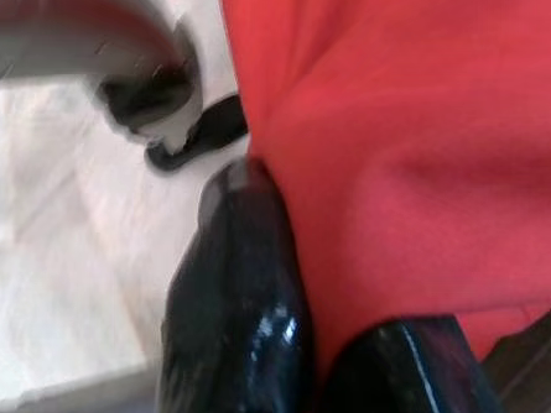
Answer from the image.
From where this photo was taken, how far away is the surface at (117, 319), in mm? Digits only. 765
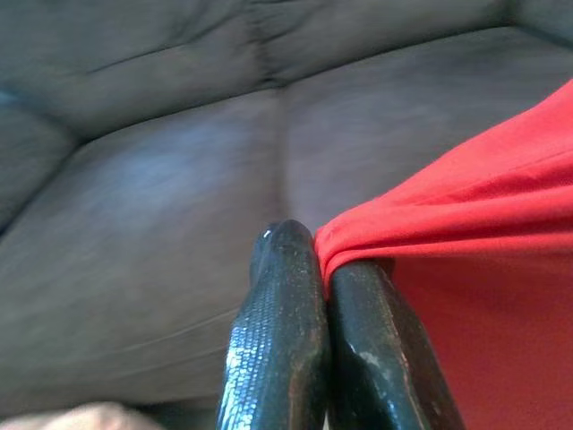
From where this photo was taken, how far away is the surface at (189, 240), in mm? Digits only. 463
